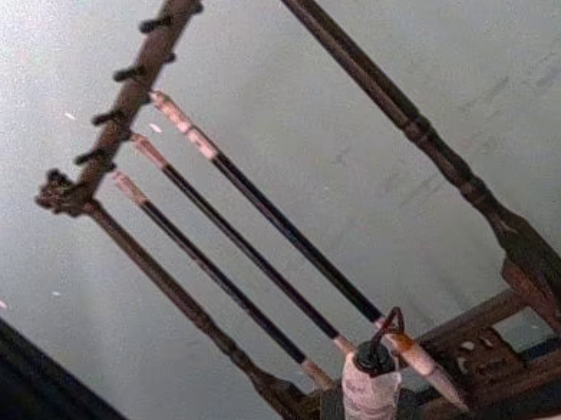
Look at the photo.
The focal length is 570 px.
Does the spot at pixel (421, 32) fall at a range of less than 19 cm from the camera? (yes/no)

no

Let me know the depth of the spot at pixel (547, 374). [cm] Answer in a sentence.

The camera depth at the spot at pixel (547, 374) is 29.6 cm.

distance the spot at pixel (343, 227) and the spot at pixel (421, 32)
[cm] Answer in a sentence.

The distance separating the spot at pixel (343, 227) and the spot at pixel (421, 32) is roughly 18.6 cm.

From the camera's point of view, is the spot at pixel (168, 211) more than 30 cm away? (yes/no)

yes

distance camera the spot at pixel (343, 227)
[cm] Answer in a sentence.

The camera is separated from the spot at pixel (343, 227) by 48.6 cm.

What's the z-distance of the spot at pixel (300, 265) from the camera, in cm? Answer in a sentence.

From where the picture was taken, the spot at pixel (300, 265) is about 54.0 cm away.

Distance of the spot at pixel (422, 129) relative to the spot at pixel (464, 334), in cm? Answer in a sentence.

The estimated distance from the spot at pixel (422, 129) to the spot at pixel (464, 334) is 12.6 cm.

